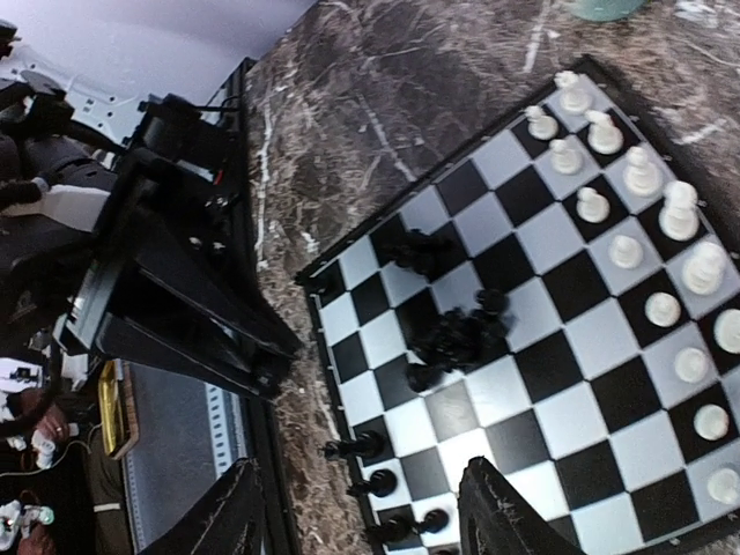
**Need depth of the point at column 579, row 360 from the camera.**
about 17.9 centimeters

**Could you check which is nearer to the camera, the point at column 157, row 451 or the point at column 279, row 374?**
the point at column 279, row 374

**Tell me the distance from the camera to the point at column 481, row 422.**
about 20.7 centimeters

